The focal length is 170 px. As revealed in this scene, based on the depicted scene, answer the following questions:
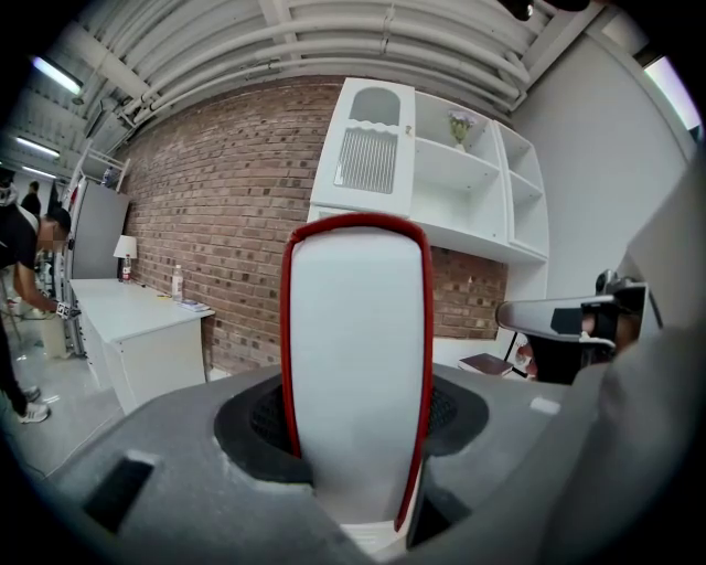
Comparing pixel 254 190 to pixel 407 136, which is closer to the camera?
pixel 407 136

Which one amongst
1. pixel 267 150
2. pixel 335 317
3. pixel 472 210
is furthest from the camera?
pixel 267 150

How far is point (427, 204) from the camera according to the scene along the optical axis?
710 millimetres

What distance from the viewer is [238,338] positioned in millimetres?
791

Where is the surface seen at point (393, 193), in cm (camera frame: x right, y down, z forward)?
(11.6, -25.2, 45.4)

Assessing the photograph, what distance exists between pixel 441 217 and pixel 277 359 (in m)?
1.10

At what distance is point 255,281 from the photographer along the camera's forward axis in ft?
2.57

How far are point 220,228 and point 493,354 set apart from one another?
1660 mm

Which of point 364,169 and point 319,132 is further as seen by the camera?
point 319,132

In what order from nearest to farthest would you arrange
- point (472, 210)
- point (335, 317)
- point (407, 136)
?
point (335, 317) → point (407, 136) → point (472, 210)

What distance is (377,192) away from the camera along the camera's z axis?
45.5 cm

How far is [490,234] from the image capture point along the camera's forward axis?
55.6 centimetres

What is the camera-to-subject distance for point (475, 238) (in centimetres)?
49.2

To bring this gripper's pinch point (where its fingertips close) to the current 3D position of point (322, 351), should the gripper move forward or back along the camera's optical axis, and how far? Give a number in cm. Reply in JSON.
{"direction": "back", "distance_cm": 5.0}

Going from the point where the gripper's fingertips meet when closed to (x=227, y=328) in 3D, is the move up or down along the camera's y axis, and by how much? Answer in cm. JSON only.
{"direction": "down", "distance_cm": 22.7}

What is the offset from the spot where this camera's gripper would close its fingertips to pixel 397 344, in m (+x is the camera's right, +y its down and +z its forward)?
(0.009, -0.028, -0.051)

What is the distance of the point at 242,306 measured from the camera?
788 mm

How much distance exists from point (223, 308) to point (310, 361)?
1.03m

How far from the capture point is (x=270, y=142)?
2.516 ft

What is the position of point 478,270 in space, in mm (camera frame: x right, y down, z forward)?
(671, -43, 778)

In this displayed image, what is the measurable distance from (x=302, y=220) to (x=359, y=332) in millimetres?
821

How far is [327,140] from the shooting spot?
45.0 cm

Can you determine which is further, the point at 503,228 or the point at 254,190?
the point at 254,190

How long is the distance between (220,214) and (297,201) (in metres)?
0.49

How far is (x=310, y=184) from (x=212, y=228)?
634 millimetres

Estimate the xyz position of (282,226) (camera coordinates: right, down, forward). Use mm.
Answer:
(-355, -262, 778)

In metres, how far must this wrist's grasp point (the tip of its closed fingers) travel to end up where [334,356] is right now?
0.06
